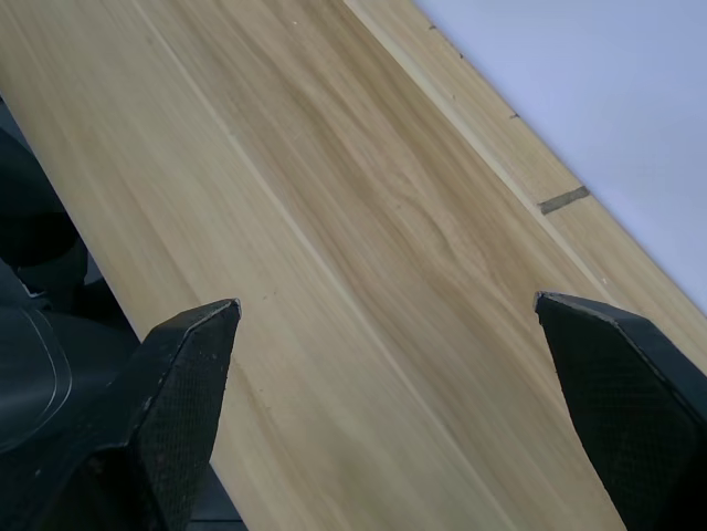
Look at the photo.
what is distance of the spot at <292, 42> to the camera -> 29.0 cm.
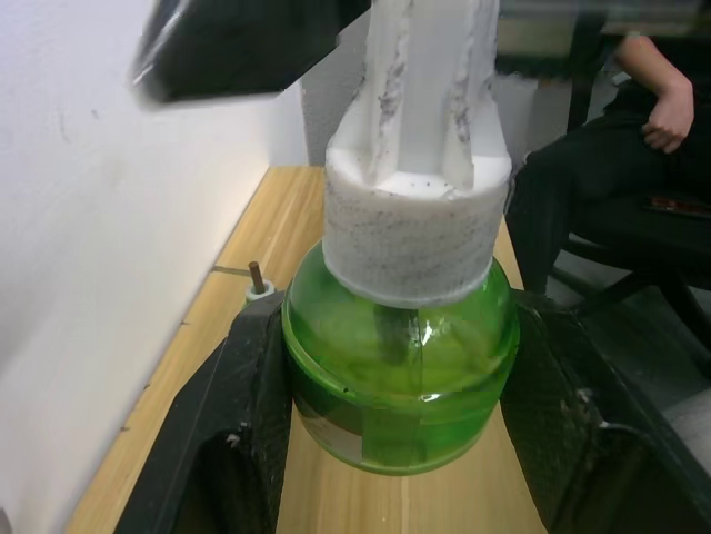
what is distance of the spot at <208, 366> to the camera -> 6.6 cm.
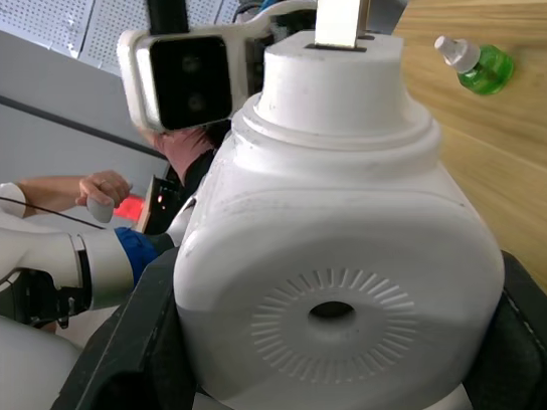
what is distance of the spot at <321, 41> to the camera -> 6.9 cm.
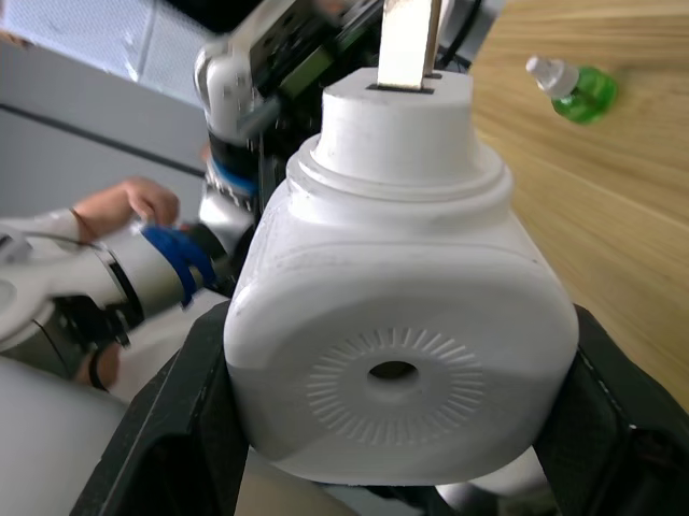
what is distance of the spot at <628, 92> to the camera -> 34.9 cm.
